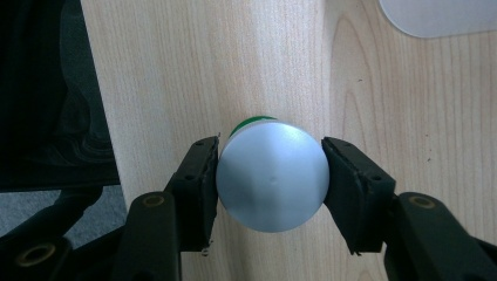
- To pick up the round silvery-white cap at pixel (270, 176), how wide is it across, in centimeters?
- About 3.8 centimeters.
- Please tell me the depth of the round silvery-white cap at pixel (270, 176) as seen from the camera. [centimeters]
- About 8.5 centimeters.
